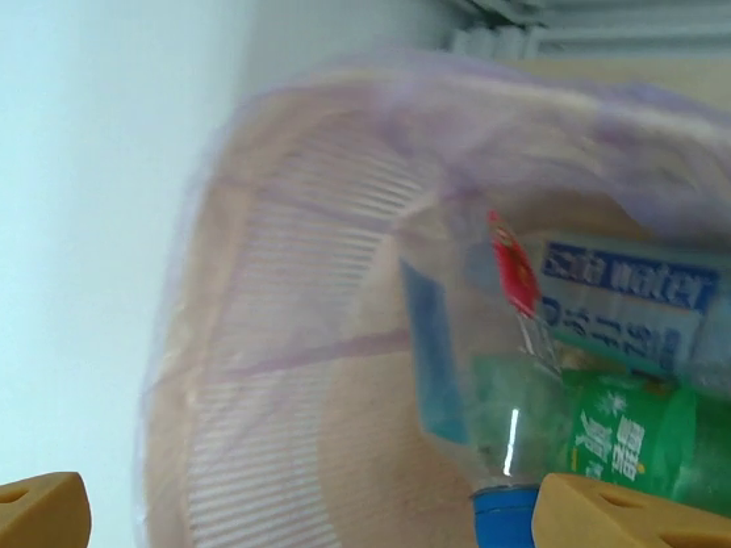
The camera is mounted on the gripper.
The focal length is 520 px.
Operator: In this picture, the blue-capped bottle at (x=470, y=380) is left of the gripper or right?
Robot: Right
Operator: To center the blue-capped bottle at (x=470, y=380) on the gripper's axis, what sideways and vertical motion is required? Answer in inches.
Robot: Right by 2.9 in, then down by 2.5 in
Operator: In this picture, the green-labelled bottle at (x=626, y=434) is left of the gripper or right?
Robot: Right
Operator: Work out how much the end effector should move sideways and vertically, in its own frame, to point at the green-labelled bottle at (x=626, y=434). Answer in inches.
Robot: Right by 5.1 in, then down by 2.7 in
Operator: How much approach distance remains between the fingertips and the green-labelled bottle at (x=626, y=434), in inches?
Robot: About 3.9 in
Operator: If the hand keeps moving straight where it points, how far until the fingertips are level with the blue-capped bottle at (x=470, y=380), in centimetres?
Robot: About 13.2 cm
